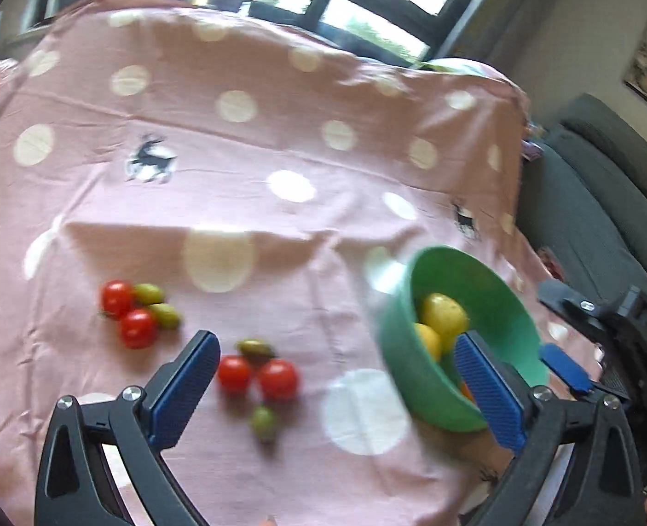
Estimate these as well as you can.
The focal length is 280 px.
Operator: From this vantage point, how far off is the spot at [545, 178]? Use inches.
Robot: 24.7 in or so.
Operator: Report the depth value at the spot at [296, 147]. Use inches.
Robot: Maybe 17.6 in.
Operator: What depth does the camera see the small cherry tomatoes at pixel [280, 379] at? Use inches.
Robot: 7.3 in or so.
Operator: Given the spot at [278, 298] and the spot at [318, 481], return the one farther from the camera.
Robot: It would be the spot at [278, 298].
Operator: Work out whether the spot at [447, 237] or the spot at [216, 244] is the more distant one.
Robot: The more distant is the spot at [447, 237].
